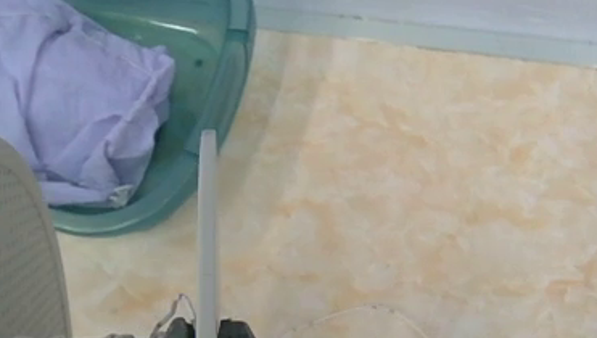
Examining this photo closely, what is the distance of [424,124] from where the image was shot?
21.98 inches

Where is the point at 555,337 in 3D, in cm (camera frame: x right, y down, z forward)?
(17.5, 11.6, 48.2)

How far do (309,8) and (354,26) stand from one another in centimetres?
4.4

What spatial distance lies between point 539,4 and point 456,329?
262 millimetres

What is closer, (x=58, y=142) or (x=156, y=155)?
(x=58, y=142)

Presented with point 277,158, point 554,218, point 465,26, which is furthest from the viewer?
point 465,26

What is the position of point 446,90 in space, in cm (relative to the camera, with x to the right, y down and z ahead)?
(11.5, -6.0, 56.7)

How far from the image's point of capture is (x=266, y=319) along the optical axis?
509mm

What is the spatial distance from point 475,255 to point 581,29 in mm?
206

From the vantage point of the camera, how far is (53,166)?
0.533 m

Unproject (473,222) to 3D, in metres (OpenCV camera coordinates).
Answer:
(0.127, 0.041, 0.522)

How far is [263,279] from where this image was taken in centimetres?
52.1

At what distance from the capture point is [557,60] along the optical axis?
0.569m

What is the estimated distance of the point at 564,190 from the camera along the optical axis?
0.524 m

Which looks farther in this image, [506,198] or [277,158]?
[277,158]

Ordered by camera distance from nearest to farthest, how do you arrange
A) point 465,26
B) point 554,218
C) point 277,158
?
point 554,218 → point 277,158 → point 465,26

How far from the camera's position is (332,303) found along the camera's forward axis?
1.667 feet

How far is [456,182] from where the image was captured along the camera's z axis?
53.5 centimetres

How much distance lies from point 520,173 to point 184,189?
0.818 feet

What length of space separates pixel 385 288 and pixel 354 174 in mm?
93

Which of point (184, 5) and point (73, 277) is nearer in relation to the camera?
point (73, 277)

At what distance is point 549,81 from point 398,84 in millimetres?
114

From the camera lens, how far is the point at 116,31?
0.616 m
